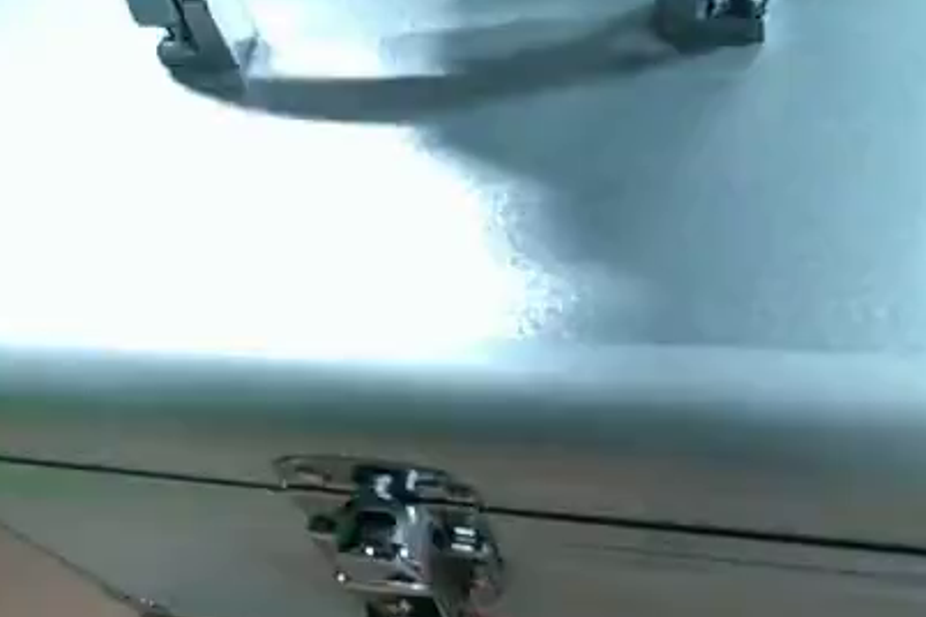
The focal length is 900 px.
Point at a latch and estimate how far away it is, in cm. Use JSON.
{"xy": [401, 532], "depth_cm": 14.0}
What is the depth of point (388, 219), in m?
0.140
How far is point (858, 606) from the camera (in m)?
0.149
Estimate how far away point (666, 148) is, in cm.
13.5
